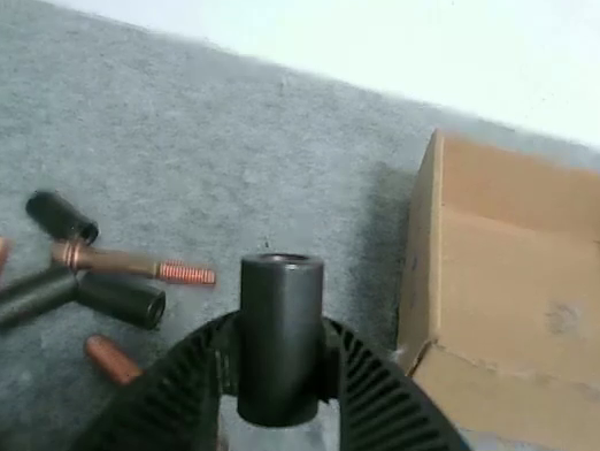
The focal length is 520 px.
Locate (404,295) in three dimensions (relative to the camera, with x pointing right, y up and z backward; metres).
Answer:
(0.052, -0.035, -0.257)

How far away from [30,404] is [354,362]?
0.491 feet

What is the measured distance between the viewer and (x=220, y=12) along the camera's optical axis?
432 mm

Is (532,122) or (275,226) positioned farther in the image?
(532,122)

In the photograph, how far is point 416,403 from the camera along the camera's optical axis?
9.4 cm

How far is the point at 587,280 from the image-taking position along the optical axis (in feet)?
0.979

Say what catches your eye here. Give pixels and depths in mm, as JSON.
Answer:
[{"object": "box", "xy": [438, 242], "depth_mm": 223}, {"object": "sleeve", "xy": [281, 299], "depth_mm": 114}]

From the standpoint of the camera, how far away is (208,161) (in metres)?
0.329

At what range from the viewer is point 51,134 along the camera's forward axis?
324 millimetres

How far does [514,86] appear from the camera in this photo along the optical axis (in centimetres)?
41.5

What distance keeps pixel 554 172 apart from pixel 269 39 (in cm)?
25.3

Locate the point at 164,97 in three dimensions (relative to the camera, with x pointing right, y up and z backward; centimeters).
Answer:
(-9.7, 9.2, -37.7)

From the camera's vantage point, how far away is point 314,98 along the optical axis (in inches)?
16.12

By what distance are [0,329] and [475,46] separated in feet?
1.209

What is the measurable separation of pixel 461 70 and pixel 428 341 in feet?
0.967

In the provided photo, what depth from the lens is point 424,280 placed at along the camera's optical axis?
216 millimetres

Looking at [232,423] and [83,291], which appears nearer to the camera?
[232,423]

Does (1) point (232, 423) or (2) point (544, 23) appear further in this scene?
(2) point (544, 23)
